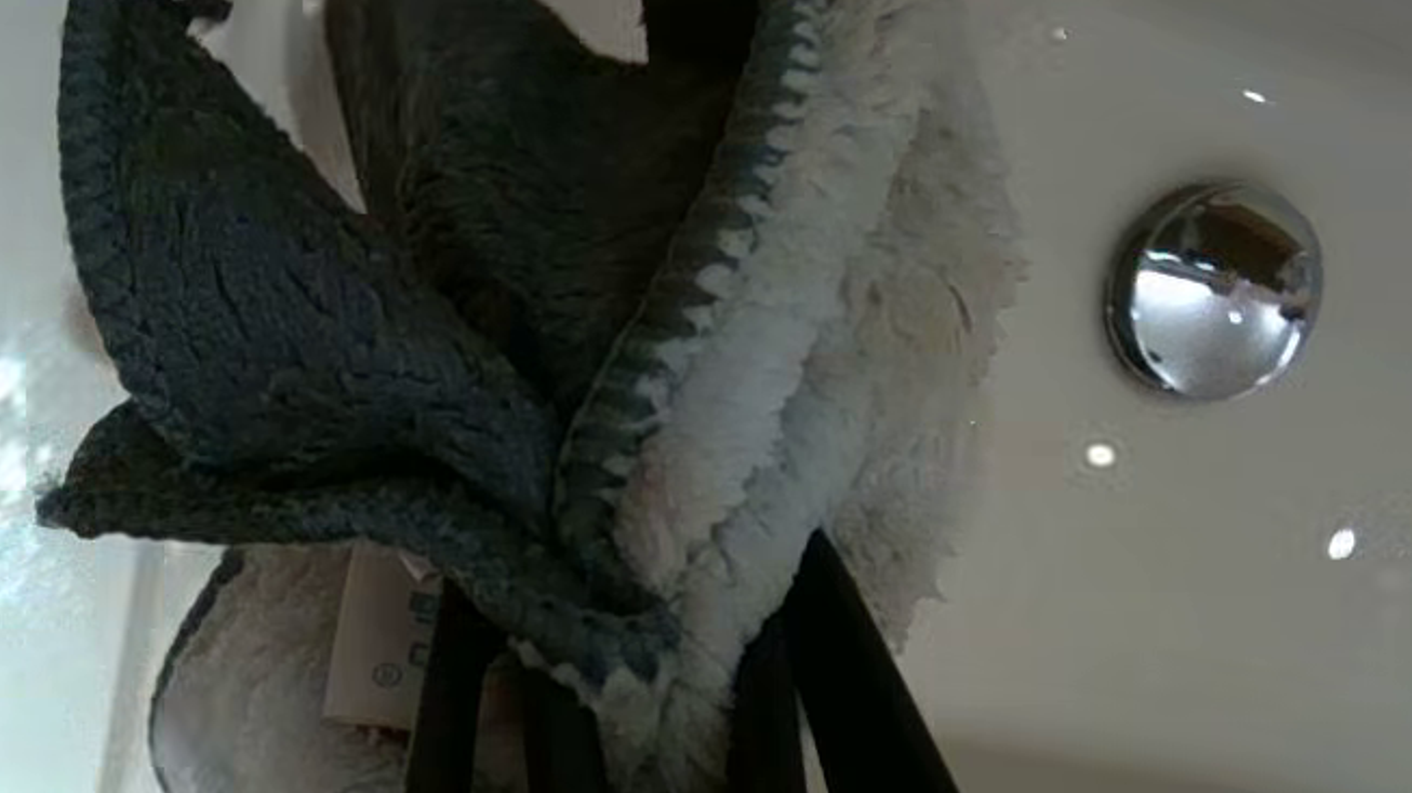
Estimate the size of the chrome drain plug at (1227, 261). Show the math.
True span: about 7.0 cm
Opposite edges: (1160, 396), (1264, 187)
Span in pixels = sqrt((1264 - 1160)^2 + (396 - 187)^2) = 233 px
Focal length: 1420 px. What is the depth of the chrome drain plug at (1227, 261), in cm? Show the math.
Depth = focal length * true span / span in pixels = 1420 * 7.0 / 233 = 42.7 cm
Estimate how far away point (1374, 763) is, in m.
0.478
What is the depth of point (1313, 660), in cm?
47.1
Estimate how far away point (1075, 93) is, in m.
0.418
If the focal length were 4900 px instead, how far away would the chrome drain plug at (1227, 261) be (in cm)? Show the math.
Depth = focal length * true span / span in pixels = 4900 * 7.0 / 233 = 147.2 cm
